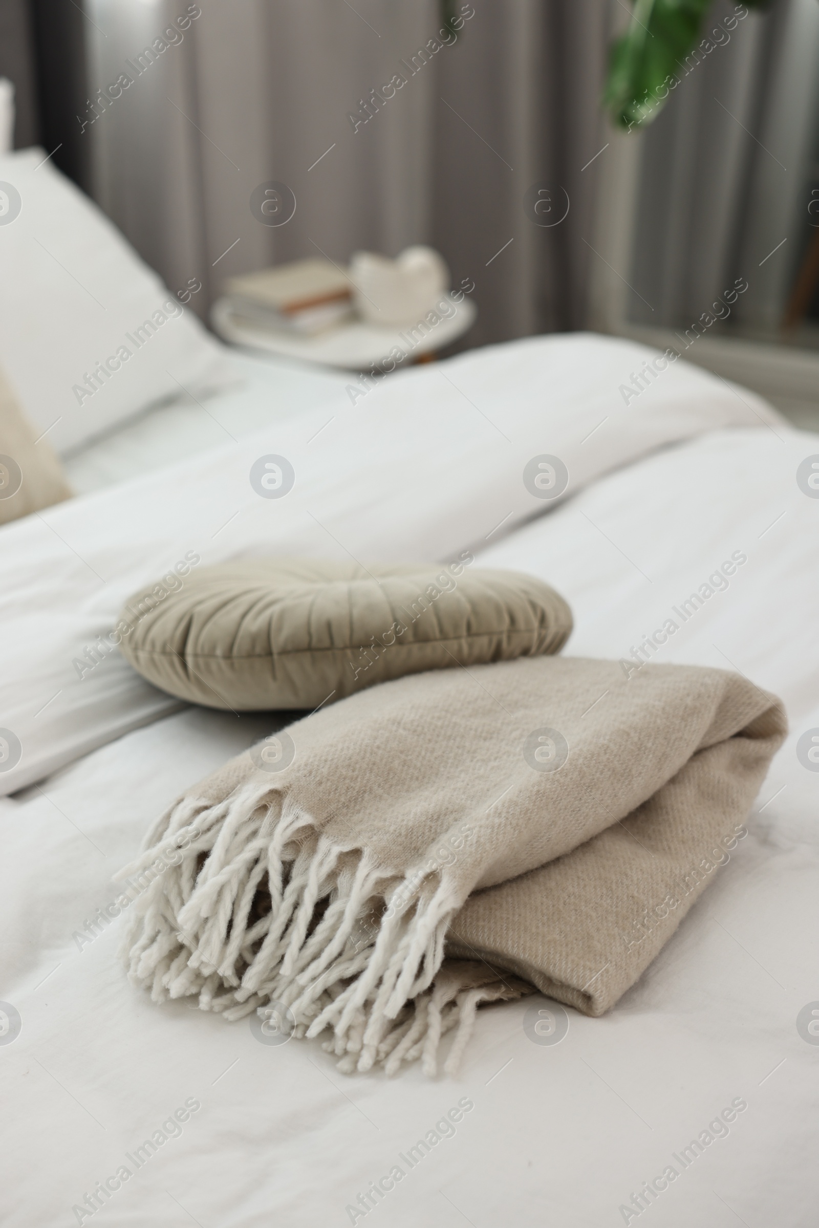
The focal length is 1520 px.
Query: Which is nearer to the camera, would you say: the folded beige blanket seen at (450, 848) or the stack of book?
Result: the folded beige blanket
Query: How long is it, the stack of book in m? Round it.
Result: approx. 0.2 m
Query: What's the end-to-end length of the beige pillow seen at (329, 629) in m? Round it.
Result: approx. 0.4 m
